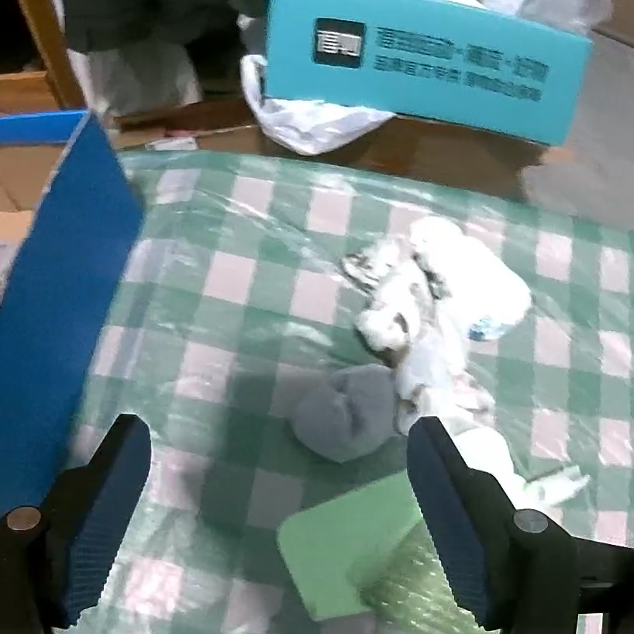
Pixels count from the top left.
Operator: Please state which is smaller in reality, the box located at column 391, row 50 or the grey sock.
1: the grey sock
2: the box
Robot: 1: the grey sock
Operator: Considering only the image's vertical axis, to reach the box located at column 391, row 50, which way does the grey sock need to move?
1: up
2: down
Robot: 1: up
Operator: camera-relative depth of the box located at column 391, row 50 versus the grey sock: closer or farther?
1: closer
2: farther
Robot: 2: farther
